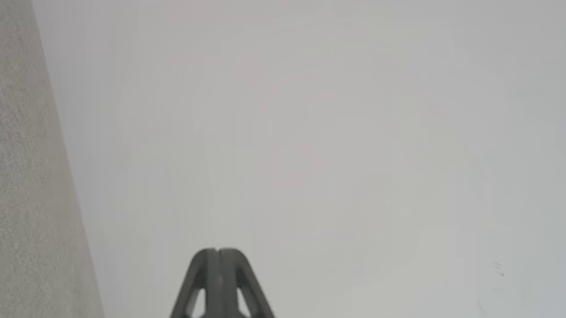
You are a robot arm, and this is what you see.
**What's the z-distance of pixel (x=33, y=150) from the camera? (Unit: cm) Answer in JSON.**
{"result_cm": 27.7}

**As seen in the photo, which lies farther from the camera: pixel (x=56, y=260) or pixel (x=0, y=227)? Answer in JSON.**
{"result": "pixel (x=56, y=260)"}

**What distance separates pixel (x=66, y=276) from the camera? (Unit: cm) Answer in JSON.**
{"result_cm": 31.0}

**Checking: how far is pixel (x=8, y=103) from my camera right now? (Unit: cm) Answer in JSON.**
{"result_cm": 24.8}

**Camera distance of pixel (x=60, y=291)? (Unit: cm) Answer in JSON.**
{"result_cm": 29.7}

